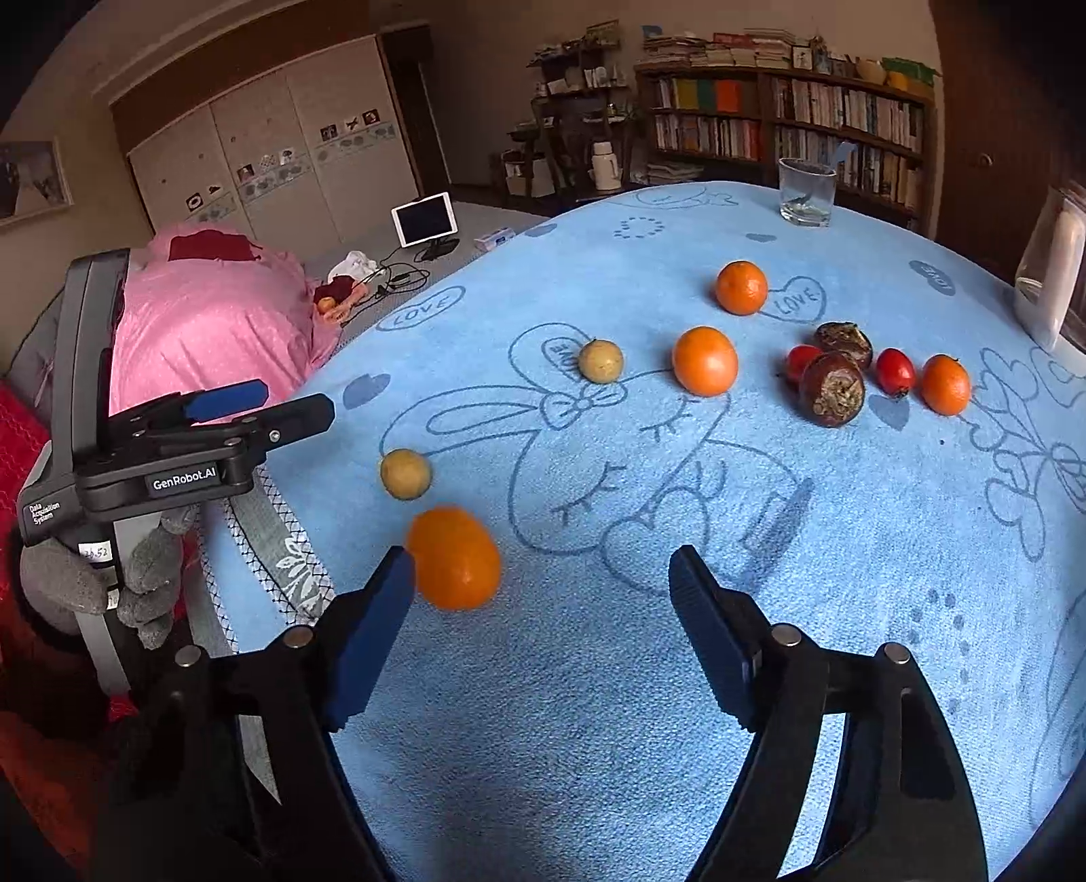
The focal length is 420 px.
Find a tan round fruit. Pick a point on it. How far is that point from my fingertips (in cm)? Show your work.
Where the fingertips would meet: pixel (542, 559), depth ≈ 12.9 cm
Tan round fruit: pixel (405, 469), depth ≈ 19.9 cm
Ahead = object depth − fingertip depth = 19.9 − 12.9 = 7.0 cm
Right of the fingertips ≈ -6.7 cm
Down from the fingertips ≈ -2.4 cm
Straight-line distance = √(ahead² + right² + down²) = √(7.0² + (-6.7)² + (-2.4)²) = 10.0 cm
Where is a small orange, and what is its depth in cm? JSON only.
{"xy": [740, 283], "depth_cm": 24.8}
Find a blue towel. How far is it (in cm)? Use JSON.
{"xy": [544, 733], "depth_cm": 11.9}
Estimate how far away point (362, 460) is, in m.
0.229
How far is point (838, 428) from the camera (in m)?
0.184
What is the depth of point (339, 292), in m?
1.317
